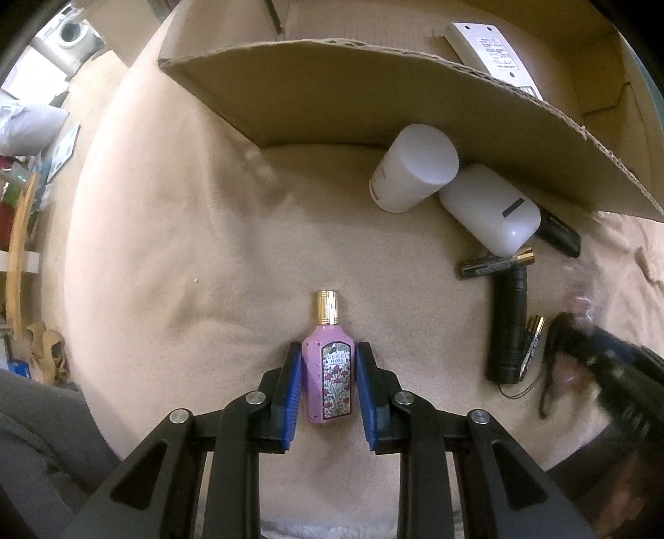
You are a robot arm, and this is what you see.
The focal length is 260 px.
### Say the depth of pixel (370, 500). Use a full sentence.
Along the camera's viewing axis, pixel (370, 500) is 11.1 centimetres out.

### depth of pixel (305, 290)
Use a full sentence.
In this image, the depth of pixel (305, 290) is roughly 11.8 centimetres.

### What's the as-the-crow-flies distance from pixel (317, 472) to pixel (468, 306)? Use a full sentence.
The direct distance between pixel (317, 472) and pixel (468, 306) works out to 12.1 centimetres.

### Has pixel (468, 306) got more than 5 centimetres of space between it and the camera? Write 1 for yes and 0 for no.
1

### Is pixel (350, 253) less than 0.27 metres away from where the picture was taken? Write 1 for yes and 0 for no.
1

